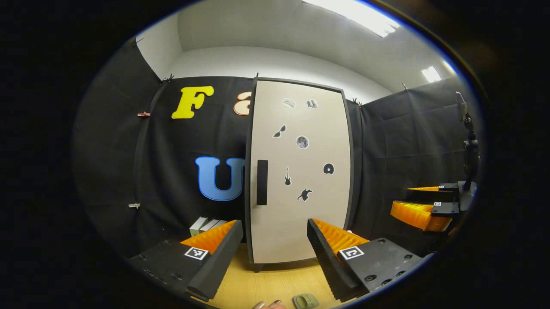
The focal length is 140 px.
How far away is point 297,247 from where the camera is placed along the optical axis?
0.408 meters

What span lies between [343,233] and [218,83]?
3.852 ft

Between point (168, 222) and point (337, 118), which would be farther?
point (168, 222)

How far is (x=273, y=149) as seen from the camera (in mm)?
439

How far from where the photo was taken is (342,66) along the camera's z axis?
143.6 cm

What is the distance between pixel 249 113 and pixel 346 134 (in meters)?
0.380

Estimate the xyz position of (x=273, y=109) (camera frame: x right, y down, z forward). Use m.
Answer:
(0.002, -0.188, 0.460)

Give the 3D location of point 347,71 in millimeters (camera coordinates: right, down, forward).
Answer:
(1094, -1431, 1439)

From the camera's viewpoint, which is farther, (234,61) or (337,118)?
(234,61)

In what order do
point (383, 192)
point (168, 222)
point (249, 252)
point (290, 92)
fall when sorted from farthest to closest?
point (383, 192)
point (168, 222)
point (290, 92)
point (249, 252)

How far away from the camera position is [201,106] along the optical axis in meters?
0.807

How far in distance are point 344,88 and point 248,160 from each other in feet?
5.386

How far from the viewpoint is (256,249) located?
39.0 cm

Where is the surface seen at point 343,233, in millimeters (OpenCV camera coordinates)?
(61, 76, 90)

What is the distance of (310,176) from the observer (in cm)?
44.4

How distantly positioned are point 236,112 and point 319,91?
60.5cm

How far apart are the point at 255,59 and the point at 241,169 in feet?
4.145

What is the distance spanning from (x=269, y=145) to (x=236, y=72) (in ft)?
3.414

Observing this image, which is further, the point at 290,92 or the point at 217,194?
the point at 217,194

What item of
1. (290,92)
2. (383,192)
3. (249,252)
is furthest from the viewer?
(383,192)

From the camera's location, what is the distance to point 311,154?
1.487ft

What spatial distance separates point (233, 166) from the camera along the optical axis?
2.774 ft

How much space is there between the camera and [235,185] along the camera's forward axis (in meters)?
0.832
